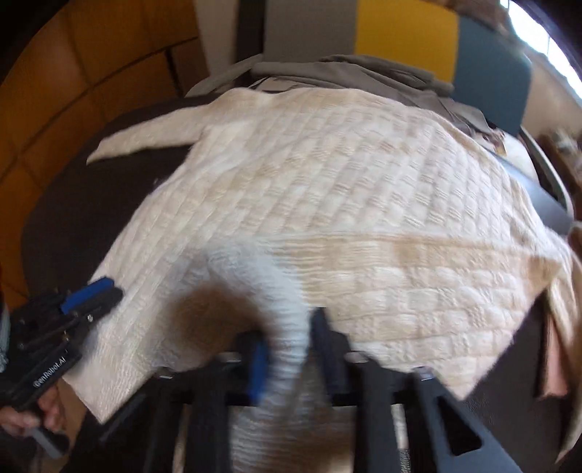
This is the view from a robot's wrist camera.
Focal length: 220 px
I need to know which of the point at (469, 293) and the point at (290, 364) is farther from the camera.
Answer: the point at (469, 293)
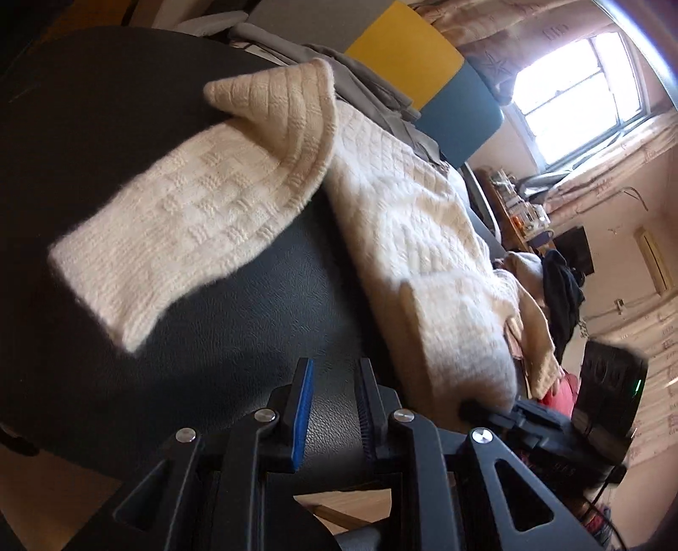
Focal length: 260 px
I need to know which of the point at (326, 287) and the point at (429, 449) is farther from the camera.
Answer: the point at (326, 287)
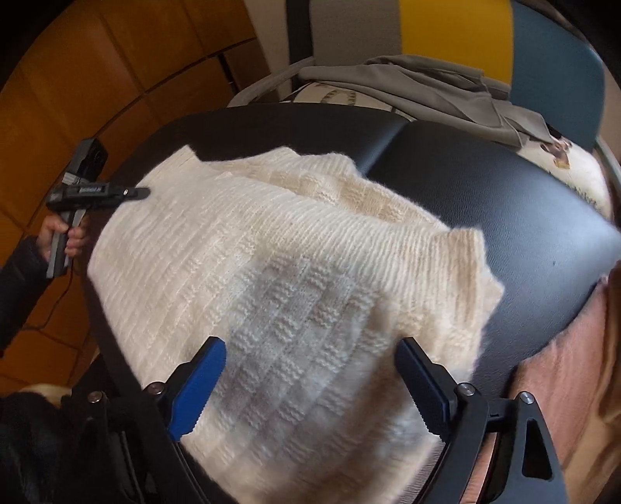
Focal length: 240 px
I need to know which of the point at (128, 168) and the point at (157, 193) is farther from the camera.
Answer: the point at (128, 168)
